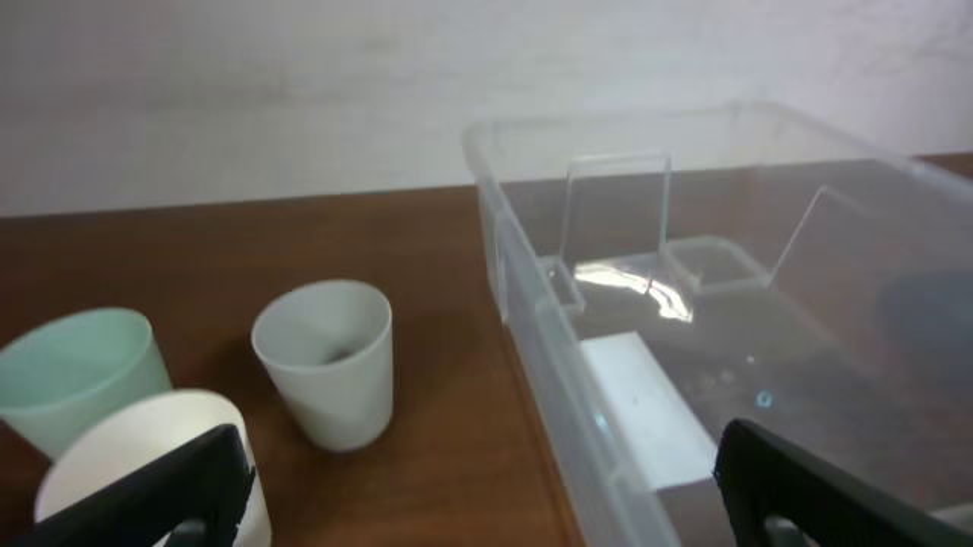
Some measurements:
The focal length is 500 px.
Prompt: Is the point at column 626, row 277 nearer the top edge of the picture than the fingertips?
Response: yes

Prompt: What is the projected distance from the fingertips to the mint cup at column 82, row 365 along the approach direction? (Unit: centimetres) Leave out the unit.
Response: 17.0

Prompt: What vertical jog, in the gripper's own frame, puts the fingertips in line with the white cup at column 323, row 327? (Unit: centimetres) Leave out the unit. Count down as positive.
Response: 9.9

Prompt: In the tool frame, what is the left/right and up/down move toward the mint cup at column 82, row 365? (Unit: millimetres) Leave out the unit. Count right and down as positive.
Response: -245, 108

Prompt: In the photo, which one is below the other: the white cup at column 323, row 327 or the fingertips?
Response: the fingertips

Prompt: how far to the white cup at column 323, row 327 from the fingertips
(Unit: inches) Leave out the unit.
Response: 9.8

